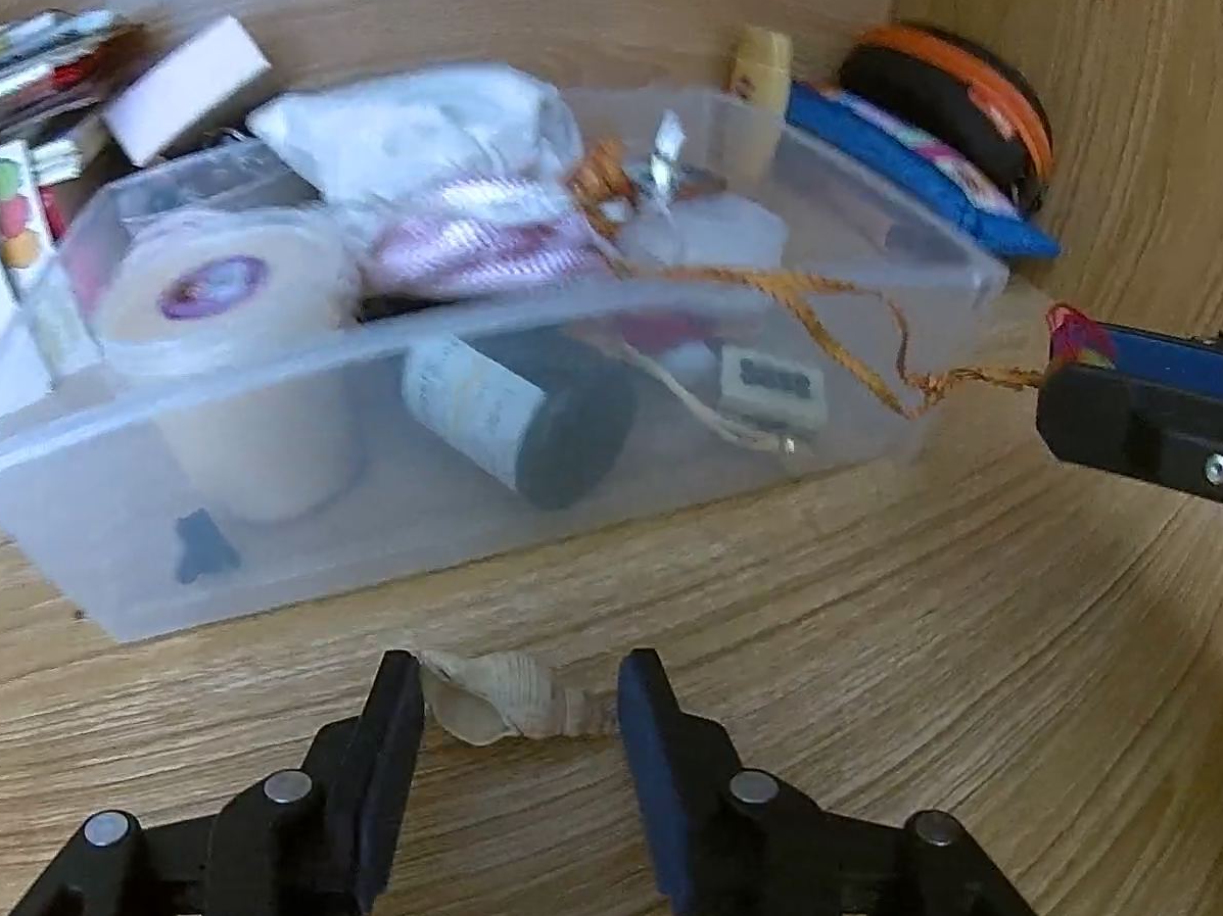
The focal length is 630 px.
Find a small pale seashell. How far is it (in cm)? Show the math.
Position in the image: (500, 702)
Opposite edges: (514, 737), (516, 651)
Size in the image = √((516 - 514)² + (737 - 651)²) = 86 px
Physical size ≈ 1.9 cm
Distance from the camera = focal length × physical size / size in the image = 630 × 1.9 / 86 = 13.9 cm
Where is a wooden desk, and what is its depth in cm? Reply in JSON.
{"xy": [727, 626], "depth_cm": 14.7}
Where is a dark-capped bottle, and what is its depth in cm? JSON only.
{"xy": [514, 418], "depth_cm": 12.1}
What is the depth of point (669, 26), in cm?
29.2
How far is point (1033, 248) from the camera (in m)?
0.242
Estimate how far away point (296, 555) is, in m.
0.135
